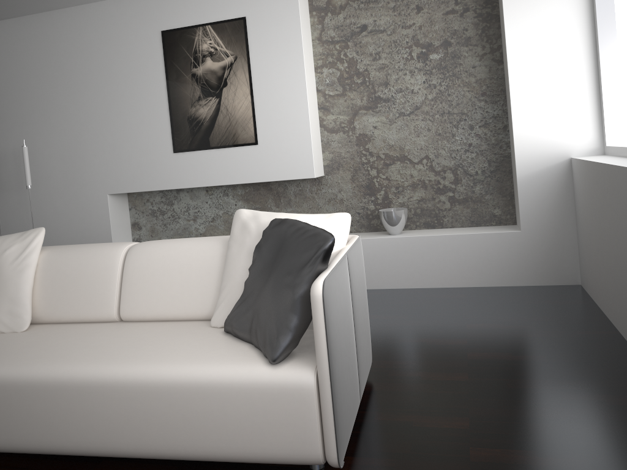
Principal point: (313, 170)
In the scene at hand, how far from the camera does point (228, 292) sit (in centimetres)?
228

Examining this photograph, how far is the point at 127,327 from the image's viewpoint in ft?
7.85

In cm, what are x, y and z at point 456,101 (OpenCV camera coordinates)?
(109, -52, 409)

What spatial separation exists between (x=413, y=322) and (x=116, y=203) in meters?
2.85

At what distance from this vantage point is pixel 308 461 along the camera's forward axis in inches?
67.8

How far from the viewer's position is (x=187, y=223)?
4.75 m

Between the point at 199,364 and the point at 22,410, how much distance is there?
0.70 meters

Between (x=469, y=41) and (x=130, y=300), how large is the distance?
9.83ft

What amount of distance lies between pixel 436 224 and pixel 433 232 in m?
0.18

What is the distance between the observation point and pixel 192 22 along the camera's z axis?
14.2 feet

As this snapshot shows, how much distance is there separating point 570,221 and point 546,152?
500mm

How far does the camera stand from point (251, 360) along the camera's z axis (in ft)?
5.99

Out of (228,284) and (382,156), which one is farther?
(382,156)

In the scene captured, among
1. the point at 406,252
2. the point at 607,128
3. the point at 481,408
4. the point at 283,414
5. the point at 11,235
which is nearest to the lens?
the point at 283,414

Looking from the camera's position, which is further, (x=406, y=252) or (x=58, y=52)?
(x=58, y=52)

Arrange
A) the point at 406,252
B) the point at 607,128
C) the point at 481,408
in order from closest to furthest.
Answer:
the point at 481,408, the point at 607,128, the point at 406,252

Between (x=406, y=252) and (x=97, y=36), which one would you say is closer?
(x=406, y=252)

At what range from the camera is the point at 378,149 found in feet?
14.0

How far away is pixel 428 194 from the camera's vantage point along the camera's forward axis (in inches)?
165

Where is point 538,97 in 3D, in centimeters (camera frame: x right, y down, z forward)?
(154, -50, 368)

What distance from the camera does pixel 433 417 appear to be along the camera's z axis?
2086mm

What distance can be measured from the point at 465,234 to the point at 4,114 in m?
4.12

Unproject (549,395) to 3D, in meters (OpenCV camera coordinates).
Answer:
(0.95, 0.91, 2.18)
